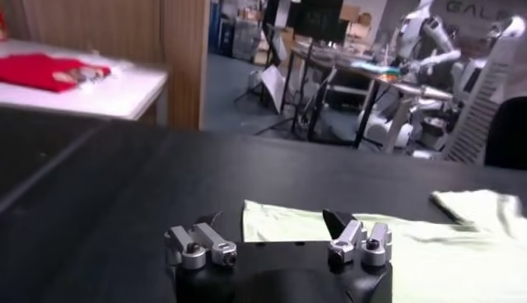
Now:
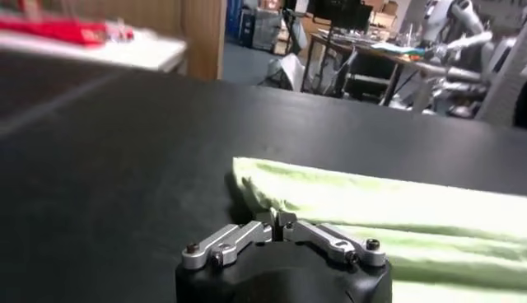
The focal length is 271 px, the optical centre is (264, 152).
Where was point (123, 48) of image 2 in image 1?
[99, 89]
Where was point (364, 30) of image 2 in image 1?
[341, 42]
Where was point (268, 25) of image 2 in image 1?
[247, 35]
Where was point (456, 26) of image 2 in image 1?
[427, 43]
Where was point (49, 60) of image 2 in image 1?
[17, 118]
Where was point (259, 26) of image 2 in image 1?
[239, 36]
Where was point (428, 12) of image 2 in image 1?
[402, 30]
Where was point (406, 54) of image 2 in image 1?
[384, 74]
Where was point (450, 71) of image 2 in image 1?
[425, 92]
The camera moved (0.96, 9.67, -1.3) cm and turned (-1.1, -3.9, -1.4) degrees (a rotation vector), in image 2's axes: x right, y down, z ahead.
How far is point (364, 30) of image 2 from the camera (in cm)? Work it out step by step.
Match in image 1: (341, 42)
Lens distortion: small
Without the rotation = (341, 42) rotated by (1.1, 3.9, 1.4) degrees = (365, 36)
Shift in y = 36 - 30 = 6 px, too small to triangulate
Estimated depth ≈ 369.0 cm
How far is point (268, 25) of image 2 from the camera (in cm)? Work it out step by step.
Match in image 1: (247, 35)
Lens distortion: small
Without the rotation = (247, 35) rotated by (1.1, 3.9, 1.4) degrees = (268, 29)
Shift in y = 29 - 25 = 4 px, too small to triangulate
Estimated depth ≈ 574.9 cm
